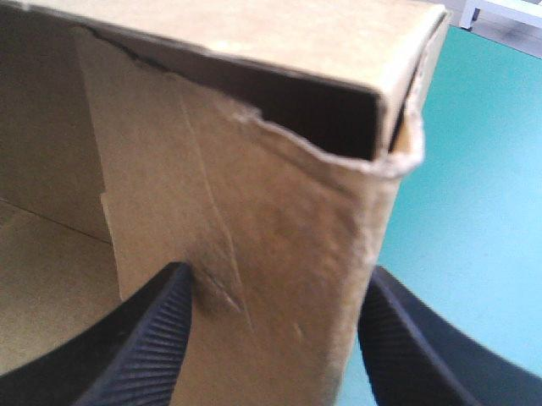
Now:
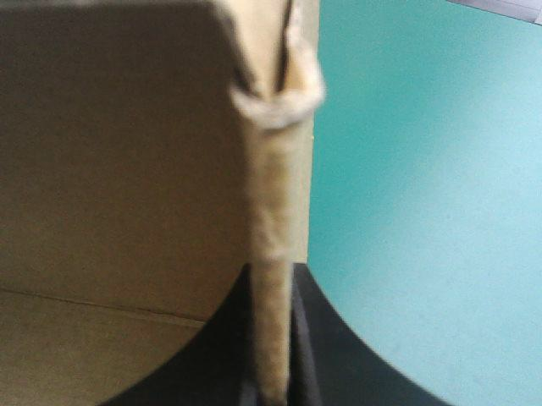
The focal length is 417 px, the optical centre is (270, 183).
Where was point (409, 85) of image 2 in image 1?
[452, 127]
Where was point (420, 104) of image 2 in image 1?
[461, 147]
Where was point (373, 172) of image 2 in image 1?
[410, 205]
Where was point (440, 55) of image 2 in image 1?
[485, 102]
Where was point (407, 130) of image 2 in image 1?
[447, 170]
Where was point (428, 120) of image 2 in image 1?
[467, 163]
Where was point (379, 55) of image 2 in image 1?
[426, 95]
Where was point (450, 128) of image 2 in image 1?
[487, 173]
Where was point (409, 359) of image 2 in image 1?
hidden
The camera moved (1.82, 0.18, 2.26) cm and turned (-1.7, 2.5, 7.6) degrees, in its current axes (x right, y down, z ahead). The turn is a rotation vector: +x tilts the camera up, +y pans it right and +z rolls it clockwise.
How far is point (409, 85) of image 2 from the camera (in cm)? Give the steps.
Same point in image 1: (452, 127)
Lens distortion: small
Corrected for the turn = (452, 127) rotated by (1.7, -2.5, -7.6) degrees = (422, 93)
Shift in x = 422 - 409 = 13 px
Pixels from centre = 422 - 270 = 152 px
Depth = (focal length * move right - pixels from centre * move ahead) / shift = (417 * 1.82 - 152 * 2.26) / 13 = (758.94 - 343.52) / 13 = 415.42 / 13 = 32.0 cm
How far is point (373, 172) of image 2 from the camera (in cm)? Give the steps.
Same point in image 1: (410, 205)
Lens distortion: small
Corrected for the turn = (410, 205) rotated by (1.7, -2.5, -7.6) degrees = (391, 175)
Shift in x = 391 - 373 = 18 px
Pixels from centre = 391 - 270 = 121 px
Depth = (focal length * move right - pixels from centre * move ahead) / shift = (417 * 1.82 - 121 * 2.26) / 18 = (758.94 - 273.46) / 18 = 485.48 / 18 = 27.0 cm
